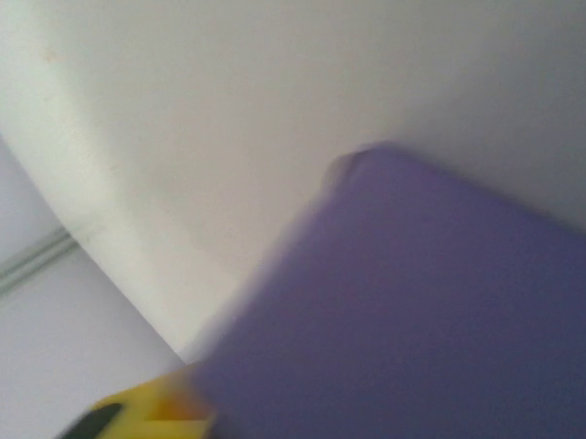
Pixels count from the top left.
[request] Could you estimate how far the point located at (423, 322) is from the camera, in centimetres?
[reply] ~5.8 cm
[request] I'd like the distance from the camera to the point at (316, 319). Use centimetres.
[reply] ~6.2 cm
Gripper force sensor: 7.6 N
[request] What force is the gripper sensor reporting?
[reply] The gripper force sensor reports 7.6 N.
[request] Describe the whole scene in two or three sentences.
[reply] A blurry, flat purple object with a rounded corner fills the lower right of the view, in front of a plain off-white surface. Part of something yellow, with a dark patch, shows at the bottom left. Beyond the edge of the off-white surface, on the left, is a pale greyish area crossed by a grey strip.
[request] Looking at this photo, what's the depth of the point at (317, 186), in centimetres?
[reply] ~8.3 cm
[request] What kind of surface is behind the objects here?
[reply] It is a plain, smooth off-white surface.
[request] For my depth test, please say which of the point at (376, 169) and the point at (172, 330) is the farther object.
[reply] The point at (172, 330)
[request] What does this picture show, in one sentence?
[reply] It shows a blurred close-up of a flat purple object against an off-white surface, with a bit of something yellow at the bottom edge.
